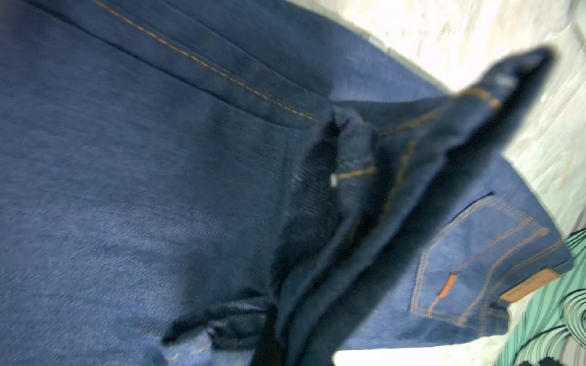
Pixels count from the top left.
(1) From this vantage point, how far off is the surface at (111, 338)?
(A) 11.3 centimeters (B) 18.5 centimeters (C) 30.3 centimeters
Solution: (A) 11.3 centimeters
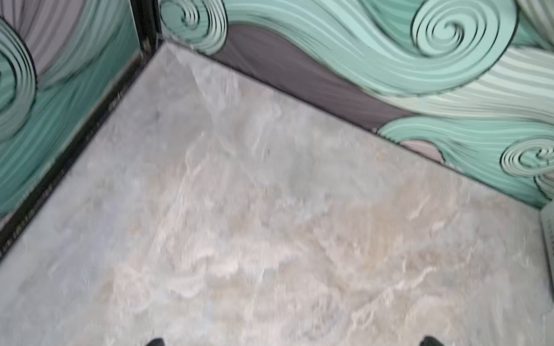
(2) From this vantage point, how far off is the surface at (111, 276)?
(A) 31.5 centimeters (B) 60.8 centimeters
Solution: (A) 31.5 centimeters
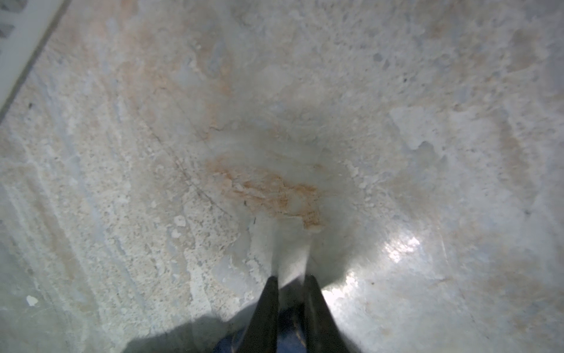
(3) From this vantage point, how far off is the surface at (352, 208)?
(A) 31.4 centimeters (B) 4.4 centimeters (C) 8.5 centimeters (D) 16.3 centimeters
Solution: (C) 8.5 centimeters
